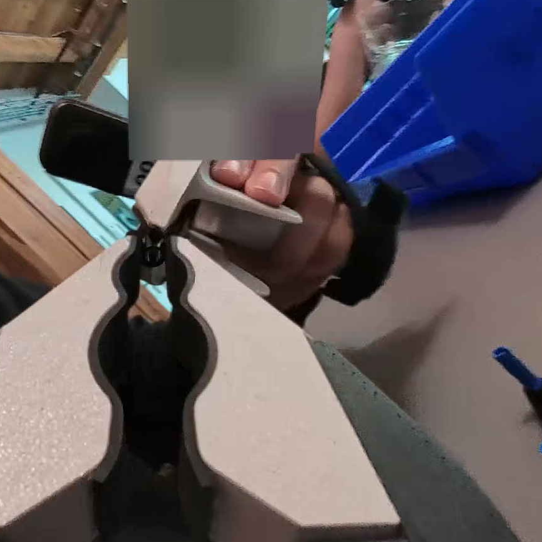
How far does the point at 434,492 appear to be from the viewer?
2.90 inches

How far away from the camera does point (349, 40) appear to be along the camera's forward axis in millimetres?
957

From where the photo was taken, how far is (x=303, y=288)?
26.9 centimetres

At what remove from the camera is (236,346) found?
9.3 centimetres

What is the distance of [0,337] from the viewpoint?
0.278 ft

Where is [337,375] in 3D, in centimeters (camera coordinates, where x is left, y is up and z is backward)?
(-1.0, -1.8, -9.1)

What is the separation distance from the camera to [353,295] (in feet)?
0.884

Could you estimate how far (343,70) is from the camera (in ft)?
3.076

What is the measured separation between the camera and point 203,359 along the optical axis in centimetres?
9.5

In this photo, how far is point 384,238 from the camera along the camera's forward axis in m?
0.263
